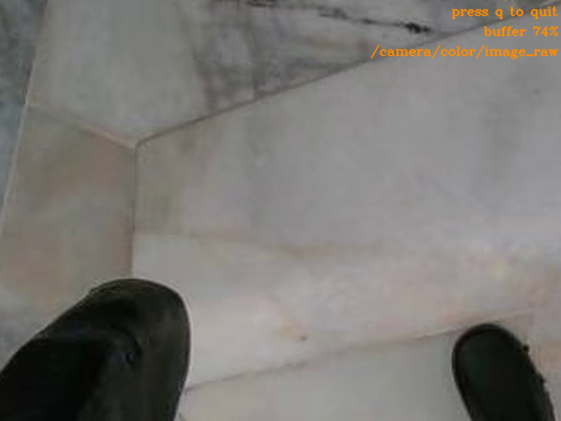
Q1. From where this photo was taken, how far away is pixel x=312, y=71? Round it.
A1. The depth is 0.66 m.

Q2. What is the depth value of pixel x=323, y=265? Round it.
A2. Depth: 0.66 m.

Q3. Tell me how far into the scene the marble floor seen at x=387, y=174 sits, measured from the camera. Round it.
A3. Maybe 0.65 m.

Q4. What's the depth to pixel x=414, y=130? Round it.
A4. Roughly 0.64 m from the viewpoint.

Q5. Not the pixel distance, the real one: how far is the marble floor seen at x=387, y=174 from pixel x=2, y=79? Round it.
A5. It comes to 0.36 m.

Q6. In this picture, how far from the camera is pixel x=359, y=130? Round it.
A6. Approximately 0.65 m.

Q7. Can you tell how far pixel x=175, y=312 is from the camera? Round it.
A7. The camera is 0.10 m from pixel x=175, y=312.

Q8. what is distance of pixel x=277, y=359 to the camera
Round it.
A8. It's 0.67 m away.

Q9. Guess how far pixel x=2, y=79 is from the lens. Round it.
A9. Depth: 0.73 m.

